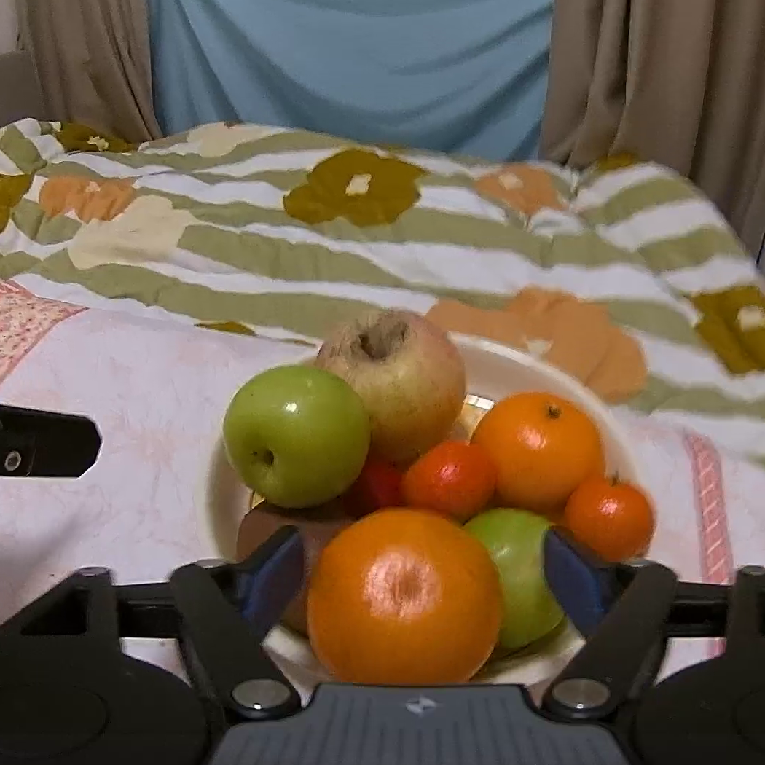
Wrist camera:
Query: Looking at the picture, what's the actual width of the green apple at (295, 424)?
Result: approximately 5.5 centimetres
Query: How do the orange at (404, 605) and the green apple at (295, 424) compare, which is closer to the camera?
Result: the orange
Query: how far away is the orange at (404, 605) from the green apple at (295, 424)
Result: approximately 7.7 centimetres
